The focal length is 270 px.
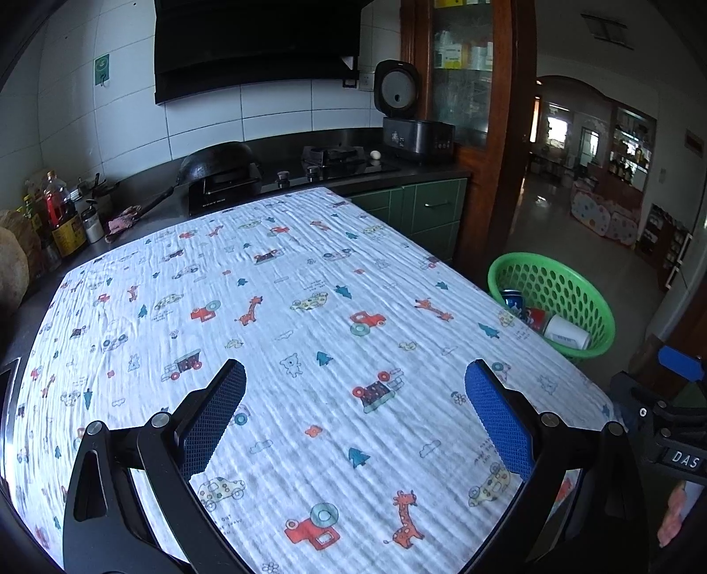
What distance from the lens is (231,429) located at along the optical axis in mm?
198

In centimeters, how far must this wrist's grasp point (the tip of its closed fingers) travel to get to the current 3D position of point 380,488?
12.7

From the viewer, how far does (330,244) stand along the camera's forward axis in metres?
0.455

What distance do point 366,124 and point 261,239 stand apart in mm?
1095

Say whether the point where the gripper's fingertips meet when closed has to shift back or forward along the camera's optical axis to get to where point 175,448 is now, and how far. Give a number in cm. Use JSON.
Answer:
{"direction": "back", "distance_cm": 7.5}

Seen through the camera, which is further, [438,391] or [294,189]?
[294,189]

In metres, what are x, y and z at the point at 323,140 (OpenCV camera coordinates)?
(-0.156, -0.688, 1.162)

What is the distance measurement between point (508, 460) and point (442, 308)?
274 millimetres

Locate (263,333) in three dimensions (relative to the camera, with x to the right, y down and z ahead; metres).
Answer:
(-0.105, 0.055, 0.294)

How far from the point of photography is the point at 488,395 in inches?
3.43

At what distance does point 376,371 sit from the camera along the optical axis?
0.840ft

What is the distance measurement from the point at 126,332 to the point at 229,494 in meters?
0.274

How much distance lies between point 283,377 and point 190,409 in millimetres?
186

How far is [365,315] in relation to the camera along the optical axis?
0.321m

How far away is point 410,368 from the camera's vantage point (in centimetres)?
26.0

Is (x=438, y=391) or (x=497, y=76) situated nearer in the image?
(x=438, y=391)

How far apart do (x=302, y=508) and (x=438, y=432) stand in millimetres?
129

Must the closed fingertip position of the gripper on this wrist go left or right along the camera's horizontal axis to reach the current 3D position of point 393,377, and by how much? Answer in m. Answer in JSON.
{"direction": "right", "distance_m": 0.036}

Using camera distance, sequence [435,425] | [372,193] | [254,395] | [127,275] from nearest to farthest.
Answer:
1. [435,425]
2. [254,395]
3. [127,275]
4. [372,193]

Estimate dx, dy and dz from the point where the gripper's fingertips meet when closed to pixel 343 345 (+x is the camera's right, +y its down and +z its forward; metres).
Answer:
(-0.013, 0.028, 0.153)

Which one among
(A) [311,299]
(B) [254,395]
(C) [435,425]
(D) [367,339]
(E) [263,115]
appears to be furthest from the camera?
(E) [263,115]

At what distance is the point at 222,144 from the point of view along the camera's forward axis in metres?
0.750

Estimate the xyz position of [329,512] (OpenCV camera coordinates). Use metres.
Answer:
(-0.020, 0.168, 0.148)

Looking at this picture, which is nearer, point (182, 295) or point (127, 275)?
point (182, 295)

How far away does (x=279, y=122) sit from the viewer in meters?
1.019

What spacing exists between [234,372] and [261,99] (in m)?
1.214

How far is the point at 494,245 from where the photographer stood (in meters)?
1.278
